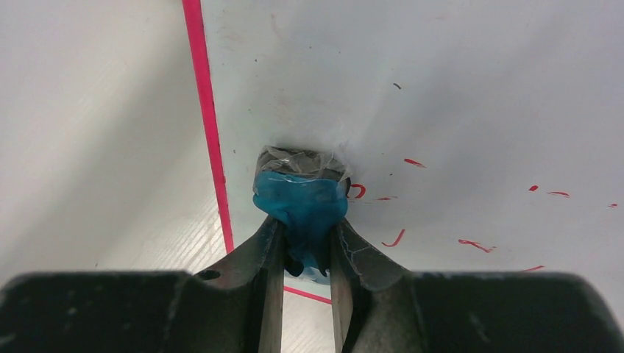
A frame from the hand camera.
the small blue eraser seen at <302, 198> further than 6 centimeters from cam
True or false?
True.
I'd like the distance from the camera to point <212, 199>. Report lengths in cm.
24.9 centimeters.
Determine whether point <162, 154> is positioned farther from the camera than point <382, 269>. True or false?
True.
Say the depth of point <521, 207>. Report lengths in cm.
12.9 centimeters.
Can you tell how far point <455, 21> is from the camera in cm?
8.8 centimeters.
